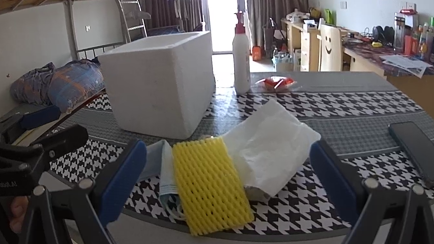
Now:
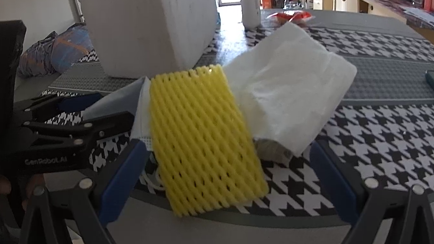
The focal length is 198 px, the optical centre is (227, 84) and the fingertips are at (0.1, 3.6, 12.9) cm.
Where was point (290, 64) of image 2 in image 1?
[271, 135]
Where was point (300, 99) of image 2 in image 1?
[275, 161]
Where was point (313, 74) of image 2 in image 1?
[287, 142]
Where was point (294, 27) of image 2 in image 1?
[275, 103]
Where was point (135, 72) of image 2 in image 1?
[147, 130]
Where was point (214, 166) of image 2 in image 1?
[219, 203]
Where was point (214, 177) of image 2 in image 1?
[219, 210]
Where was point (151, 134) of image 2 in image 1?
[176, 183]
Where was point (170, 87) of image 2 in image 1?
[188, 152]
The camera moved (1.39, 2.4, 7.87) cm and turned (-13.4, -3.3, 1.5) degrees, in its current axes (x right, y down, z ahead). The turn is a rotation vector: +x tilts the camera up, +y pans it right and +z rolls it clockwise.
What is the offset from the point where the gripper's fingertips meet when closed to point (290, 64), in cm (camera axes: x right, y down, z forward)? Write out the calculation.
Same point in image 1: (271, 135)
Lens distortion: too large to triangulate
Depth by eye ≈ 17.7 cm
Right of the camera ≈ 5.8 cm
Down from the camera ≈ -1.9 cm
Offset = (right, down, depth) - fingertips = (5.8, -1.9, 17.7) - (0.1, 3.6, 12.9) = (5.7, -5.5, 4.8) cm
If I closed now, would that point be between the fingertips? no
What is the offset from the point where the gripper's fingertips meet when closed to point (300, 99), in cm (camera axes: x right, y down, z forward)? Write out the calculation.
Same point in image 1: (275, 161)
Lens distortion: too large to triangulate
Depth by eye ≈ 14.3 cm
Right of the camera ≈ 5.5 cm
Down from the camera ≈ 1.2 cm
Offset = (right, down, depth) - fingertips = (5.5, 1.2, 14.3) - (0.1, 3.6, 12.9) = (5.4, -2.4, 1.4) cm
If I closed now, would that point be between the fingertips? no
